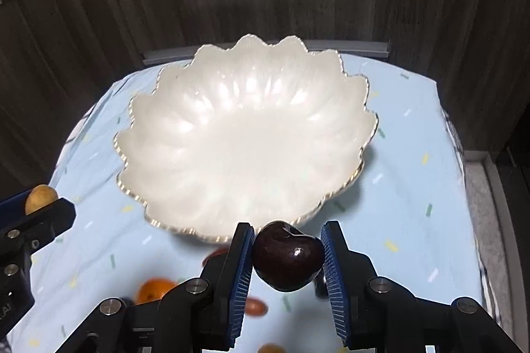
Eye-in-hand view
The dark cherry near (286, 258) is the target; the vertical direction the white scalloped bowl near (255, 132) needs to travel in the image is down.
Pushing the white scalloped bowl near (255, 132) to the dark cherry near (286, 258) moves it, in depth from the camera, closer
